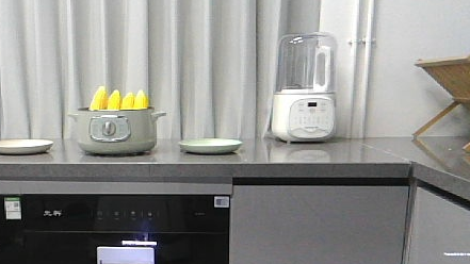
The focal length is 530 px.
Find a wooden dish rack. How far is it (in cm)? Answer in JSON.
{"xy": [458, 99], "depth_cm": 180.2}
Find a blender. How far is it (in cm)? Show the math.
Location: (303, 89)
Edge pixels: (275, 87), (334, 87)
Apparent size = 334 - 275 = 59 px
Physical size ≈ 21.2 cm
Distance = focal length × physical size / apparent size = 530 × 21.2 / 59 = 190.4 cm
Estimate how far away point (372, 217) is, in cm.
141.3
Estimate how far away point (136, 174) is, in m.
1.427
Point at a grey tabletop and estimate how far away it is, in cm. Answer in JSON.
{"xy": [325, 167], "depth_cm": 138.7}
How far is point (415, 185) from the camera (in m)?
1.361
